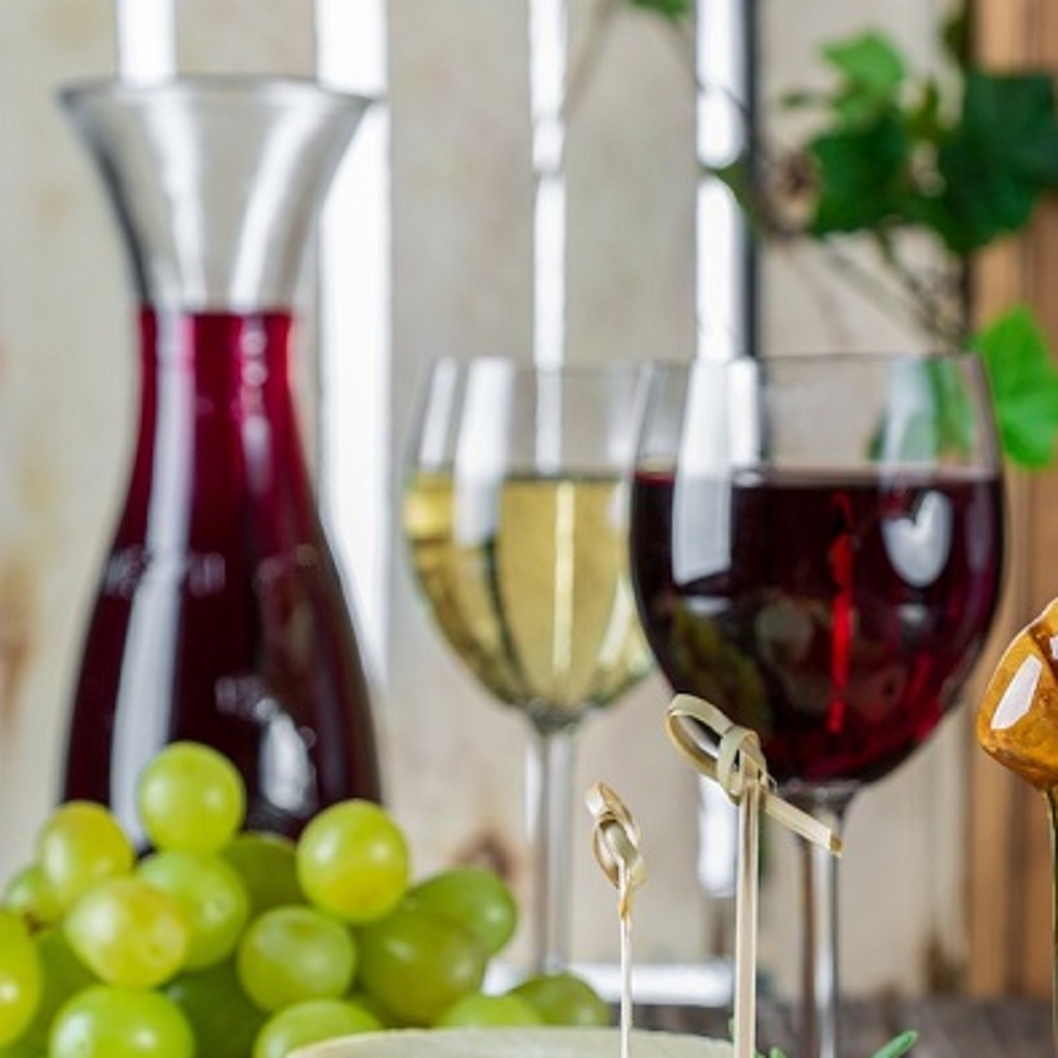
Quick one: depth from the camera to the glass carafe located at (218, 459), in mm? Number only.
1041
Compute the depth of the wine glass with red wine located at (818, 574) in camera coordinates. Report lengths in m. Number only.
0.880
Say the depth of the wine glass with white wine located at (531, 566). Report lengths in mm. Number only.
1021
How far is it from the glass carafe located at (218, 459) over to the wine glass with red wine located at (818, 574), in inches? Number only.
8.6
